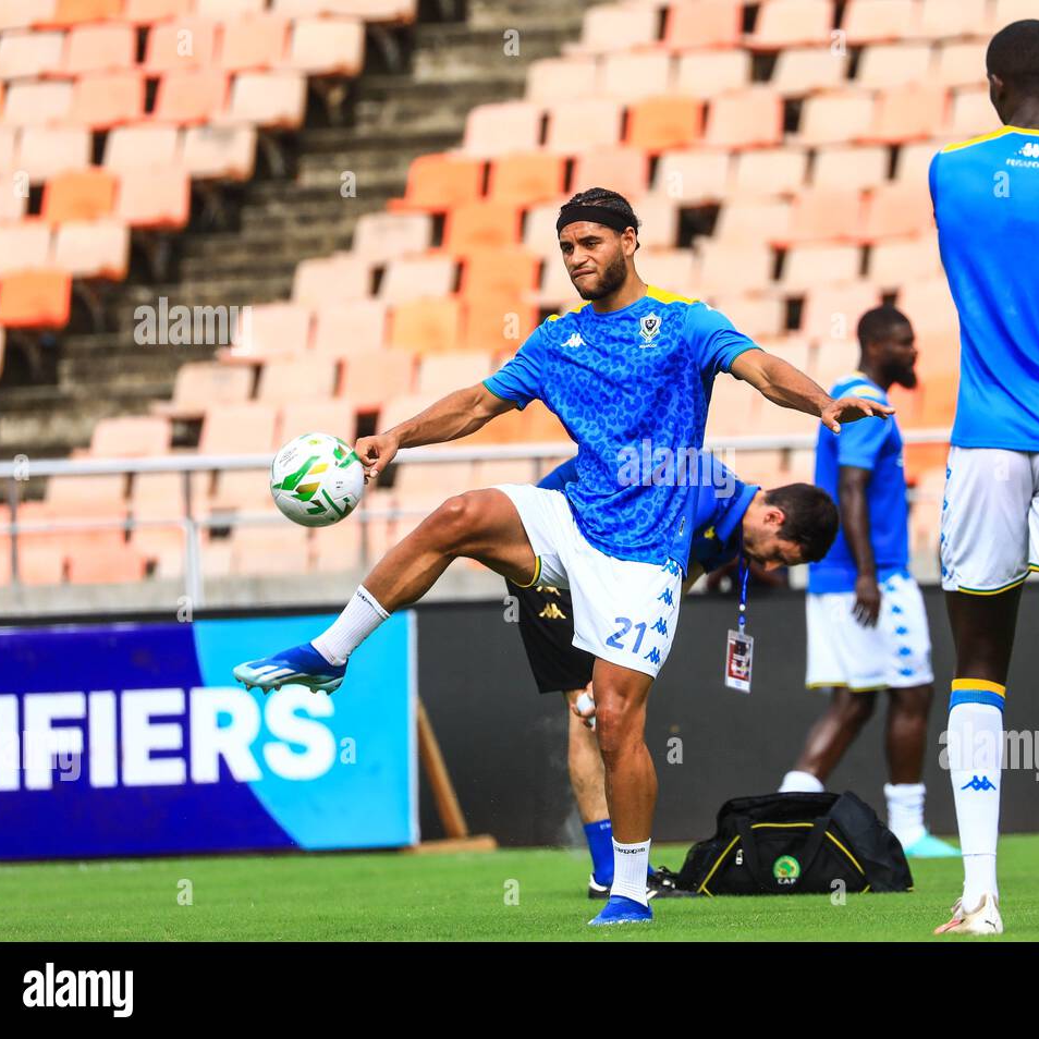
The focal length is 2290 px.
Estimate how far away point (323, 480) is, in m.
6.742
